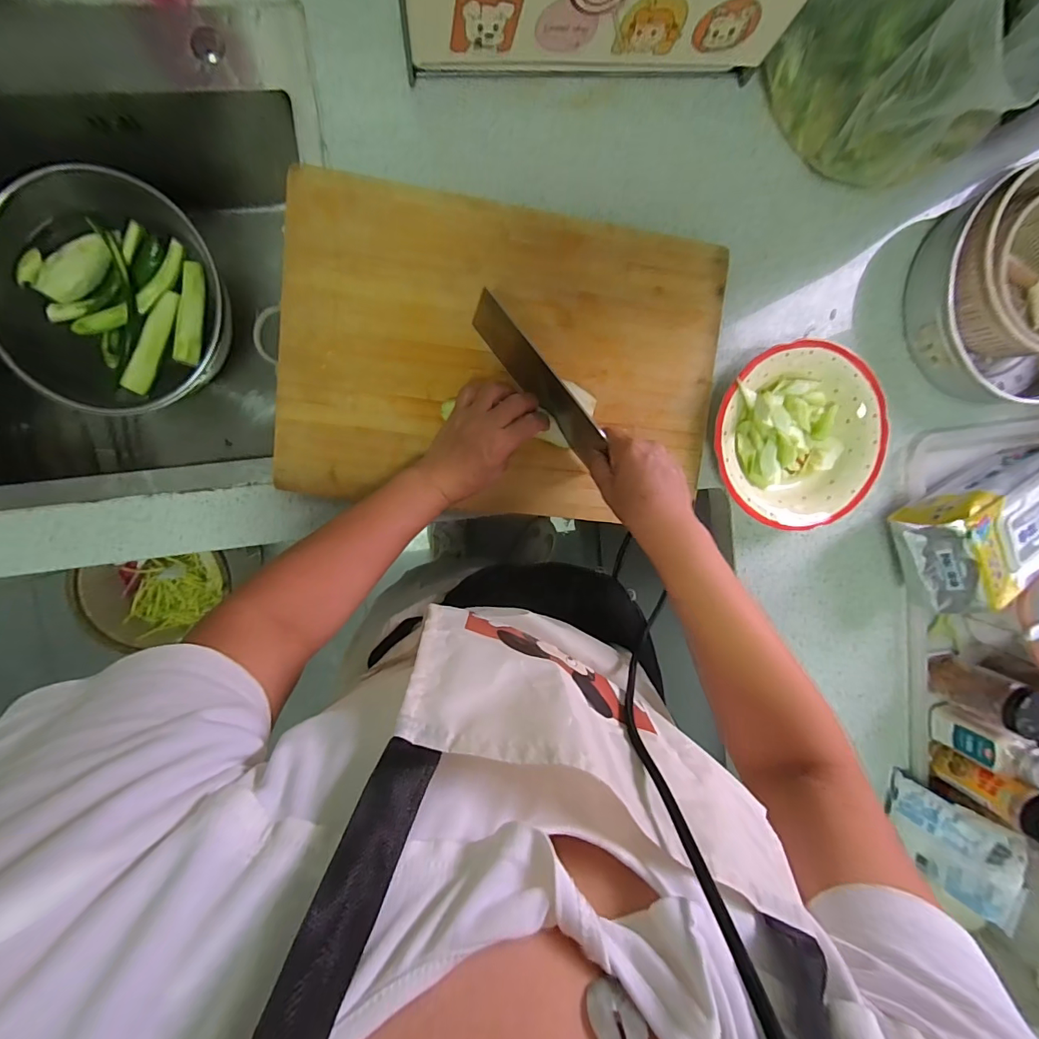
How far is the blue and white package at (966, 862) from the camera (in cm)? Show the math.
Edge pixels: (887, 812), (1028, 889)
Real span ≈ 19.8 cm
Span in pixels = √((1028 - 887)² + (889 - 812)²) = 161 px
Focal length ≈ 470 px
Distance from the camera = focal length × real span / span in pixels = 470 × 19.8 / 161 = 57.8 cm
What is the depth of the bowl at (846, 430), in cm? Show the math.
Edge pixels: (804, 339), (803, 531)
Real span ≈ 22.1 cm
Span in pixels = √((804 - 803)² + (531 - 339)²) = 192 px
Distance from the camera = focal length × real span / span in pixels = 470 × 22.1 / 192 = 54.1 cm
